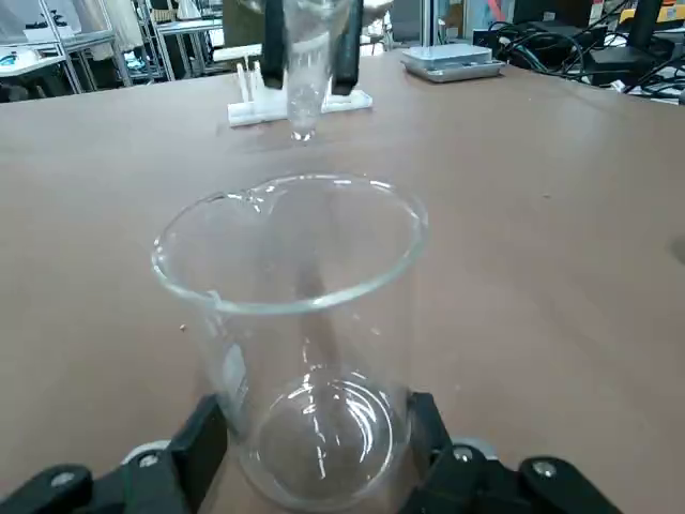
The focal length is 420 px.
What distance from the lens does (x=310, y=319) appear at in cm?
20.0

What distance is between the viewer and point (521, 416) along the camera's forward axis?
6.68 inches

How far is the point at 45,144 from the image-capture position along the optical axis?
61.2 cm

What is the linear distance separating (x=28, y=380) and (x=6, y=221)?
0.828 feet

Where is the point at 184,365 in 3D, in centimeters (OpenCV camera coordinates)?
(-8.1, 5.4, 21.0)

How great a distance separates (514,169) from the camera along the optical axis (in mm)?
387

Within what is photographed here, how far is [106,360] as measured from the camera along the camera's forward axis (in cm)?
21.8

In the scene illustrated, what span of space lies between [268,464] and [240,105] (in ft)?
1.920

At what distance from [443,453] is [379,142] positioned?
1.396 ft

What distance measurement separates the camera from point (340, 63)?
21.3 centimetres

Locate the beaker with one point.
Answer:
(293, 343)

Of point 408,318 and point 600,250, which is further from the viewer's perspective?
point 600,250

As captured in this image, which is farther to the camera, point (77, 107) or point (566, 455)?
point (77, 107)

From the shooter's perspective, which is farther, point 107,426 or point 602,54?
point 602,54

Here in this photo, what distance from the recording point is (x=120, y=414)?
187 millimetres

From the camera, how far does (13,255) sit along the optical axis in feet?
1.068

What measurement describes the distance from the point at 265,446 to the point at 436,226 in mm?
201

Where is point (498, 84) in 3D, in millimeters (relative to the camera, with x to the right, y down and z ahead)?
(264, -299, 704)
